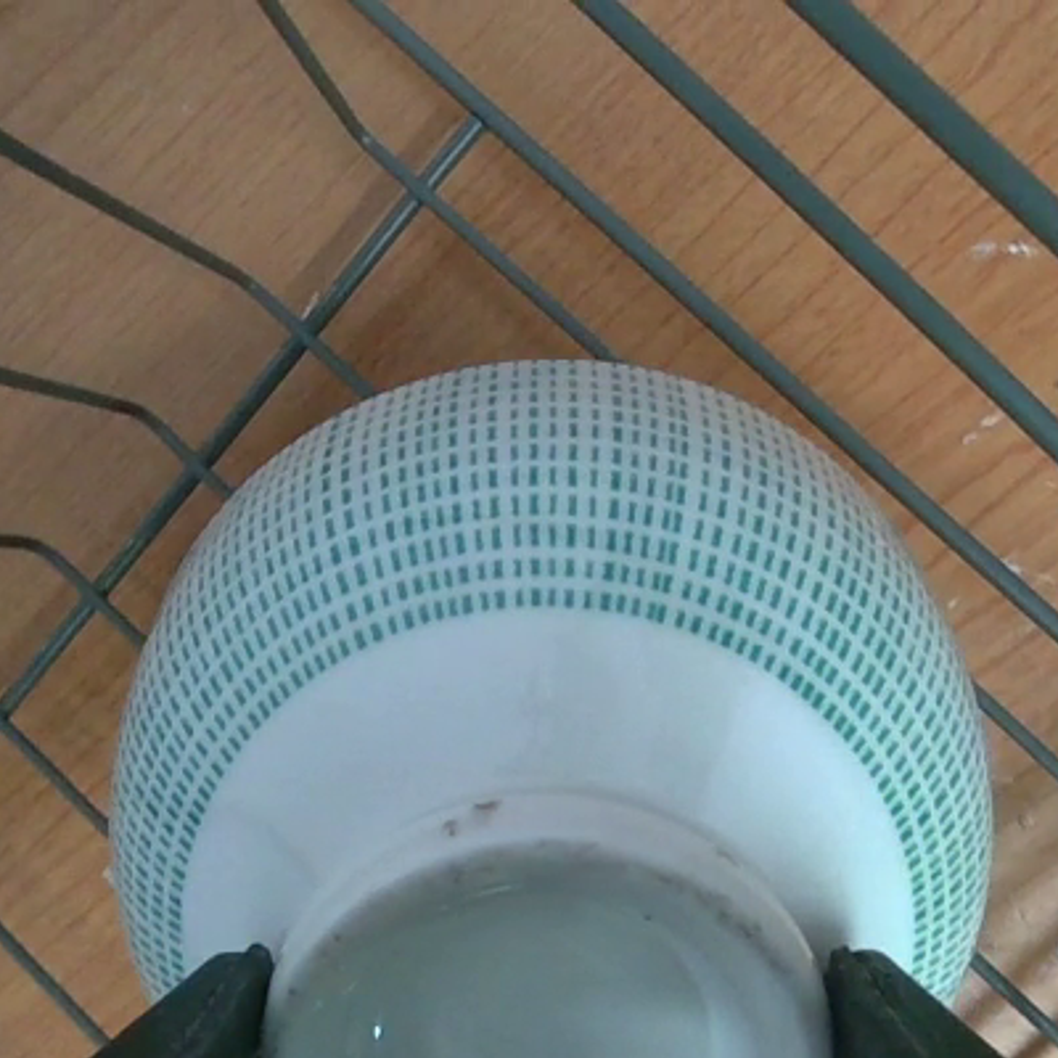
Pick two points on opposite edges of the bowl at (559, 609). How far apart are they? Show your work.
Real size ≈ 7.7 cm
Opposite edges: (265, 1042), (903, 551)
Apparent size = √((903 − 265)² + (1042 − 551)²) = 805 px
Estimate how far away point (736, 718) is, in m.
0.090
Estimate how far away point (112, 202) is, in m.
0.190
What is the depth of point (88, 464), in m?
0.196
